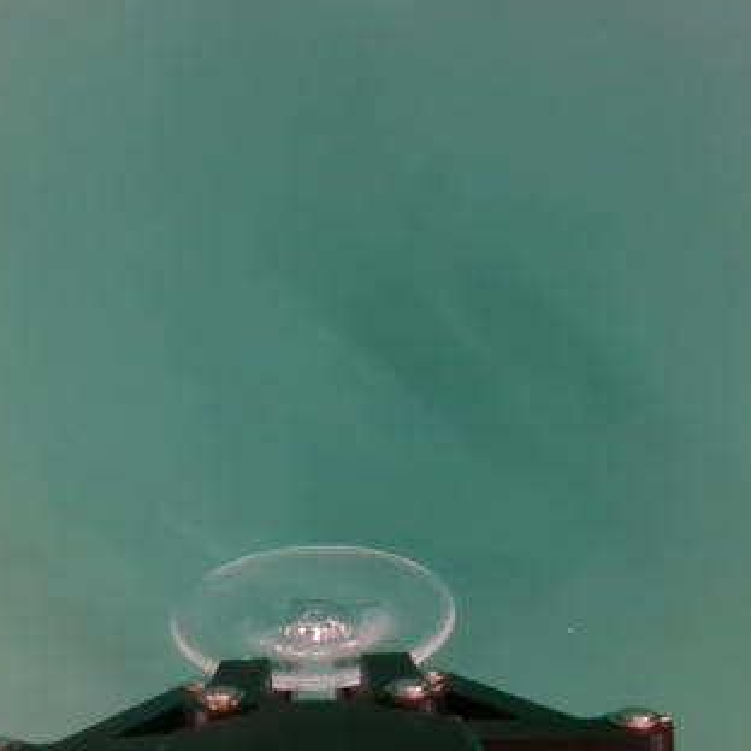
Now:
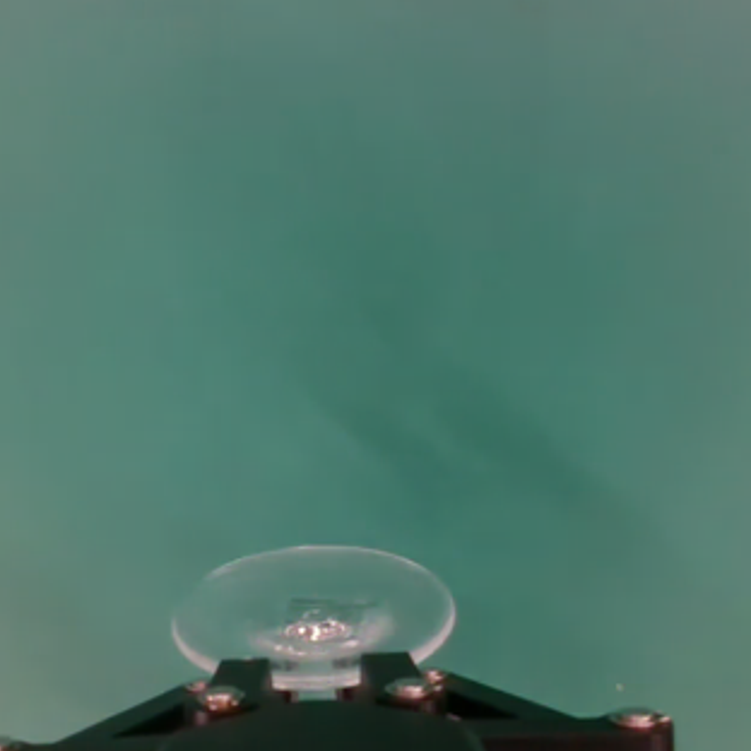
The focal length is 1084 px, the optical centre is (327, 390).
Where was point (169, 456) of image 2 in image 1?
[149, 415]
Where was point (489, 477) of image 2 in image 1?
[458, 437]
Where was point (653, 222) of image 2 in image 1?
[620, 193]
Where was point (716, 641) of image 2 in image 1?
[669, 589]
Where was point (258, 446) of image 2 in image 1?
[235, 406]
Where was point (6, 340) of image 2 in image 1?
out of view
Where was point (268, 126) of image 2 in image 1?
[244, 95]
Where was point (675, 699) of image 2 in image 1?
[629, 641]
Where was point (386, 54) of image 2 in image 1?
[361, 24]
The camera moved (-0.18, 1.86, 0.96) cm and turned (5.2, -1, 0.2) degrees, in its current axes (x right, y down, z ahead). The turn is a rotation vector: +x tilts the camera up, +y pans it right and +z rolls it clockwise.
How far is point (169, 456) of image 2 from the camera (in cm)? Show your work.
Match in image 1: (149, 415)
Lens distortion: small
Without the rotation = (149, 415) rotated by (-5.2, 1, -0.2) degrees = (168, 514)
Shift in y = 514 − 456 = 58 px
Pixels from centre = 514 − 390 = 124 px
Depth = (focal length × move down − pixels from centre × move ahead) ÷ shift = (1084 × 1.86 − 124 × 0.96) ÷ 58 = (2016.24 − 119.04) ÷ 58 = 1897.2 ÷ 58 = 32.7 cm
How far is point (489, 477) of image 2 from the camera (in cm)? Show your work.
Match in image 1: (458, 437)
Lens distortion: small
Without the rotation = (458, 437) rotated by (-5.2, 1, -0.2) degrees = (479, 536)
Shift in y = 536 − 477 = 59 px
Pixels from centre = 536 − 390 = 146 px
Depth = (focal length × move down − pixels from centre × move ahead) ÷ shift = (1084 × 1.86 − 146 × 0.96) ÷ 59 = (2016.24 − 140.16) ÷ 59 = 1876.08 ÷ 59 = 31.8 cm
